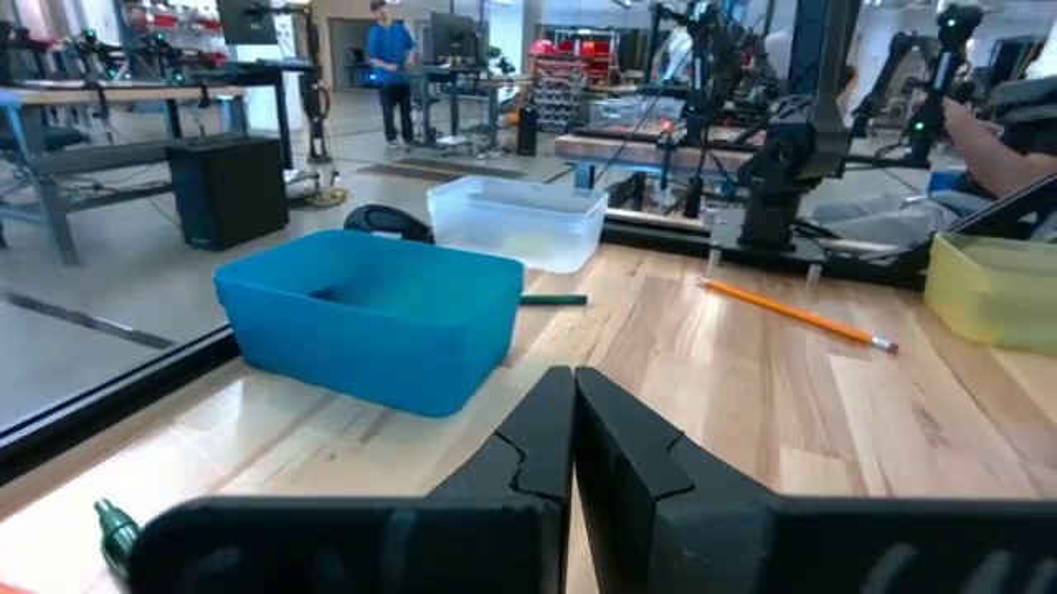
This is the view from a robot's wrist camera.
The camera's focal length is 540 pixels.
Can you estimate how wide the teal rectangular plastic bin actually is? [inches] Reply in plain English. I'd say 7.7 inches.
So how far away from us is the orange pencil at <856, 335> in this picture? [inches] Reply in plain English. The depth is 18.0 inches.
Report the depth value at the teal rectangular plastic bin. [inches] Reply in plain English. Close to 12.1 inches.
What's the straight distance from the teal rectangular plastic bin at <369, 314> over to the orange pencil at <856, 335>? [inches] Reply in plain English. About 15.8 inches apart.
